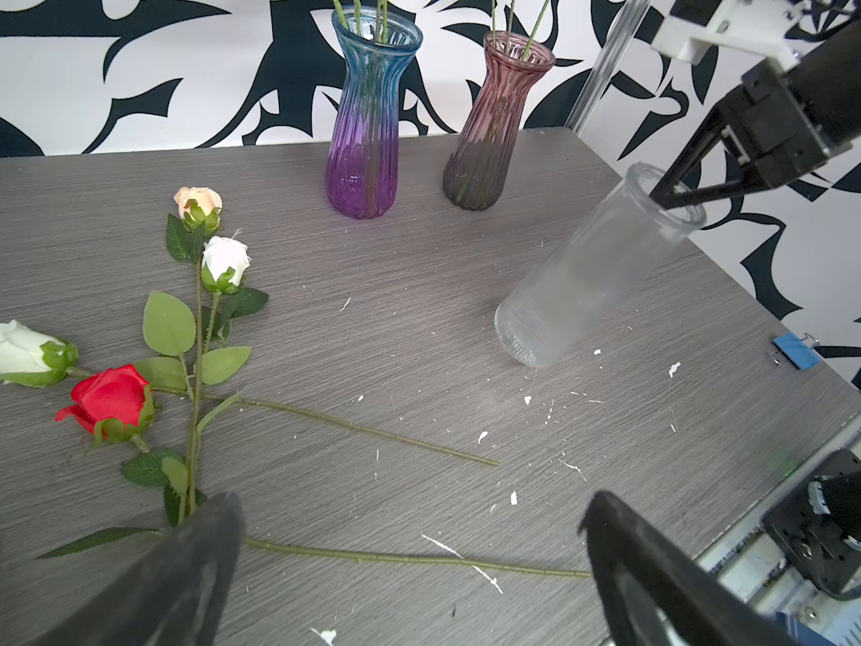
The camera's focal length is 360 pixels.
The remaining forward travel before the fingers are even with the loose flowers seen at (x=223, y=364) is 0.246 metres.
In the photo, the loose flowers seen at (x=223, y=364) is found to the left of the gripper.
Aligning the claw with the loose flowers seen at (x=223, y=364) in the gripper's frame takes 0.187 metres to the left and 0.124 metres down.
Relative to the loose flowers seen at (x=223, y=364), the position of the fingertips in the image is lower.
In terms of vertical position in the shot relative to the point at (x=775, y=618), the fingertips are further up.
